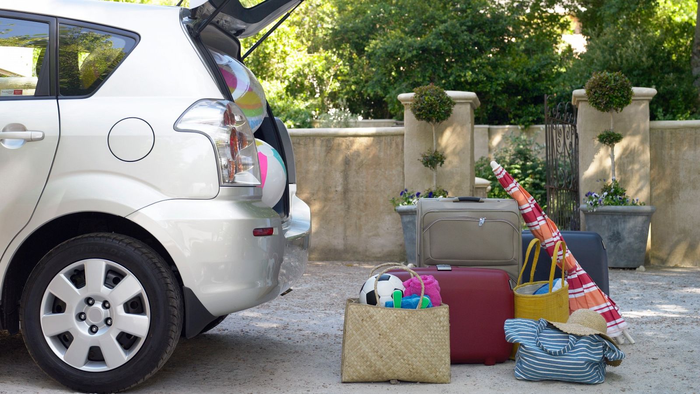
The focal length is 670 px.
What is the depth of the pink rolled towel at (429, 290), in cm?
336.3
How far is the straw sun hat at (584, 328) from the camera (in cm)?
341.4
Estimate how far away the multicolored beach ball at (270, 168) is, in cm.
333.4
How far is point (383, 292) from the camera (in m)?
3.352
